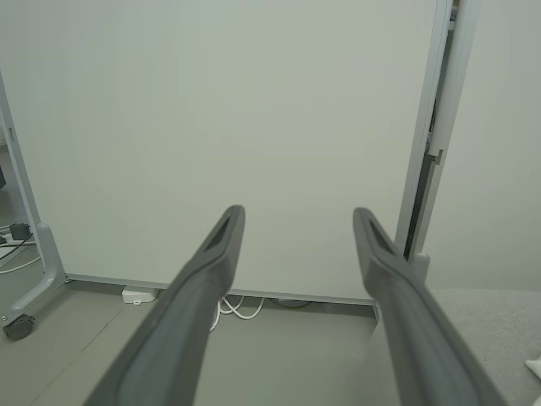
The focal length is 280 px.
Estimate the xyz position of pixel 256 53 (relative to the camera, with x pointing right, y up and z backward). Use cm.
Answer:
(-2.8, 30.4, -56.4)

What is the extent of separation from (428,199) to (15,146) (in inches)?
41.09

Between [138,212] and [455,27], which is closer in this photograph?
[455,27]

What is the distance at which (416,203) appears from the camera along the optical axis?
2.059ft

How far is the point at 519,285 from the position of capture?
2.097 ft

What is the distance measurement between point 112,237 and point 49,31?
1.665 feet

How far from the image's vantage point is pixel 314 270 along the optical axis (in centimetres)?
73.6

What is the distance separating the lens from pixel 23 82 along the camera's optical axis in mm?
683

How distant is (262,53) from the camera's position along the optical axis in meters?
0.561

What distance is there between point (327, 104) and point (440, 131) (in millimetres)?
250

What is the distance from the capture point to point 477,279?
66.0 cm

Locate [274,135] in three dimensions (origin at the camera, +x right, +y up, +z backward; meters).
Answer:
(0.009, 0.150, -0.618)

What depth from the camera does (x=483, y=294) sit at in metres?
0.365

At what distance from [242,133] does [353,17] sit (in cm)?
32.3

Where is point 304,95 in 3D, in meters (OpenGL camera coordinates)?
(0.071, 0.227, -0.575)

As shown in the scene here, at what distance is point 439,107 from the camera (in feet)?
1.768

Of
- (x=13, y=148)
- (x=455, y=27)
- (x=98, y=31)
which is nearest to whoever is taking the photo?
(x=455, y=27)

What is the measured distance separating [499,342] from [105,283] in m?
1.070

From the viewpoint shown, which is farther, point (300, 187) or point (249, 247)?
point (249, 247)

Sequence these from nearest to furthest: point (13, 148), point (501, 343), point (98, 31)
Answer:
1. point (501, 343)
2. point (98, 31)
3. point (13, 148)

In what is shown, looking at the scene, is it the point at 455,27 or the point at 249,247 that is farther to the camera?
the point at 249,247

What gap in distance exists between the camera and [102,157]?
2.353 feet

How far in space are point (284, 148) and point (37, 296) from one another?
2.622 ft
